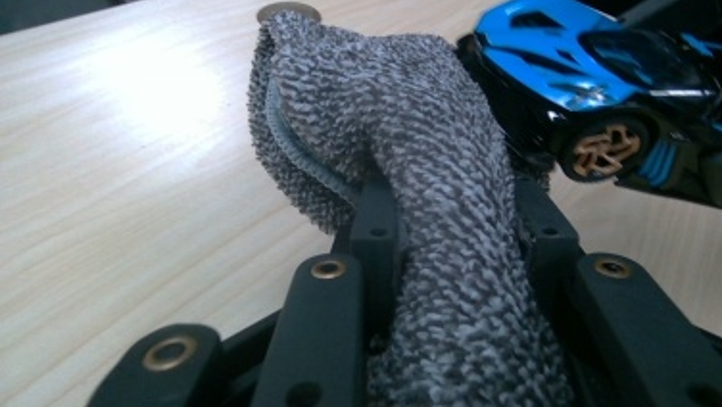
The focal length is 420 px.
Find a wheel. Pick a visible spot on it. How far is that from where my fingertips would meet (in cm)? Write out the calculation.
Where the fingertips would meet: pixel (442, 204), depth ≈ 11.4 cm
Wheel: pixel (603, 150), depth ≈ 10.5 cm
Forward = object depth - fingertip depth = 10.5 - 11.4 = -0.9 cm
Right of the fingertips ≈ 4.0 cm
Down from the fingertips ≈ -1.4 cm
Straight-line distance = √(forward² + right² + down²) = √((-0.9)² + 4.0² + (-1.4)²) = 4.3 cm
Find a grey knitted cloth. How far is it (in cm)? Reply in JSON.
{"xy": [365, 102], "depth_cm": 8.7}
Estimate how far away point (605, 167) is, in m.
0.11
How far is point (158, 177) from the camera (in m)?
0.21
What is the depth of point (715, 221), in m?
0.24
